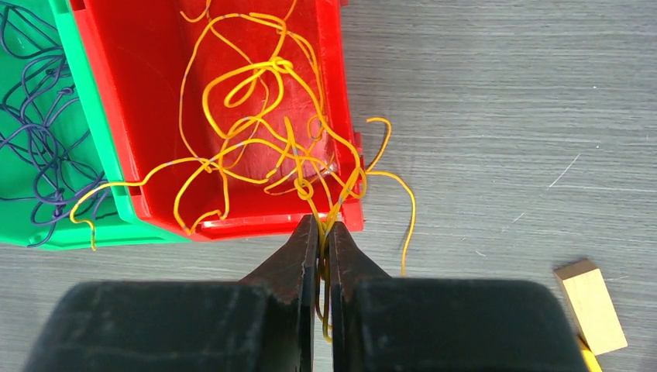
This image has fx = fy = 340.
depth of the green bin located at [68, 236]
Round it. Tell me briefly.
Around 0.24m.
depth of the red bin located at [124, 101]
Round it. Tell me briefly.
Around 0.16m.
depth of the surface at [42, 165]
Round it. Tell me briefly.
Around 0.23m.
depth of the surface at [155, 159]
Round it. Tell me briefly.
Around 0.18m.
